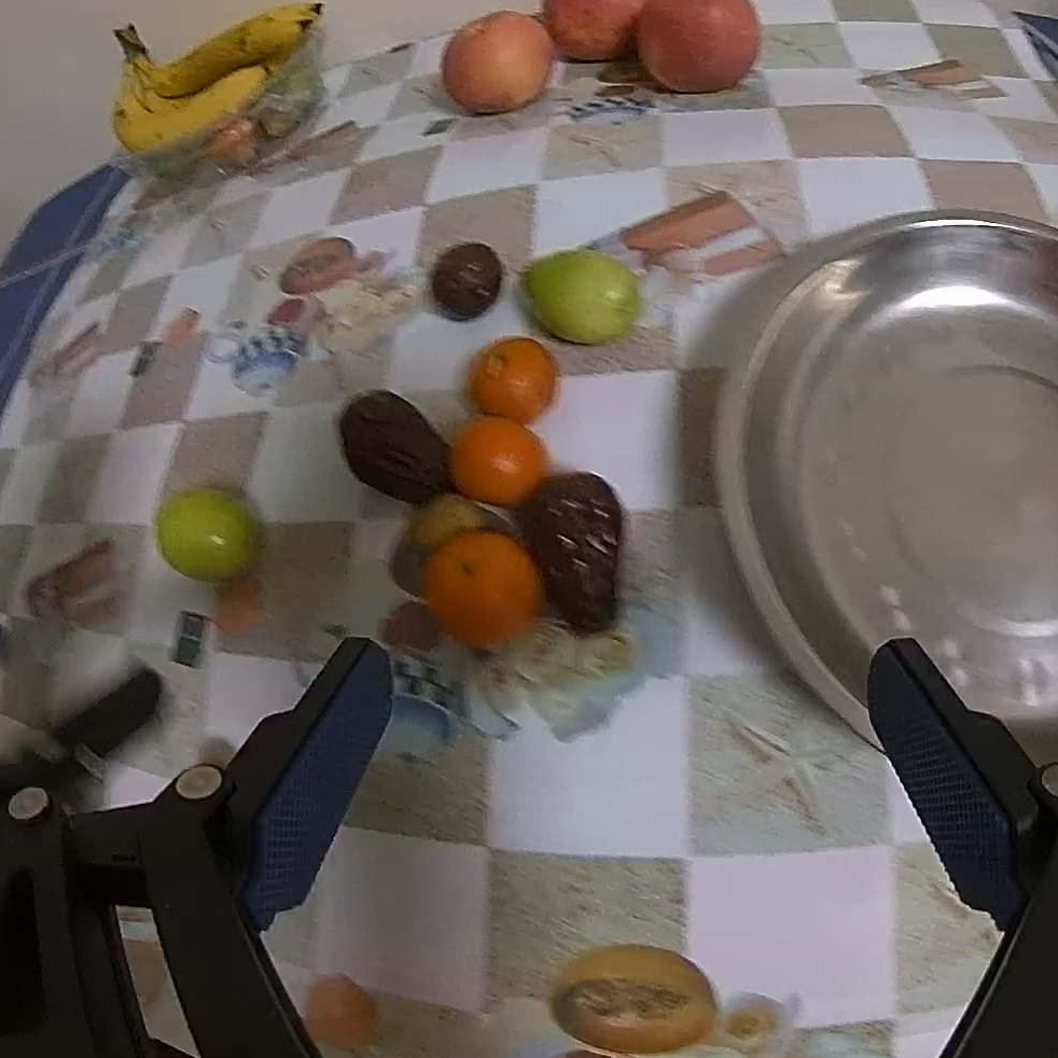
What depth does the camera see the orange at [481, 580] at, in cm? Looks like 20.8 cm.
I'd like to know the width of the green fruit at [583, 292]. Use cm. 4.6 cm wide.
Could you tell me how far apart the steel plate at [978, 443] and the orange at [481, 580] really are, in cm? About 19.4 cm, straight-line.
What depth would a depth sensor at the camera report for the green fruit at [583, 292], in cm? Roughly 25.6 cm from the viewpoint.
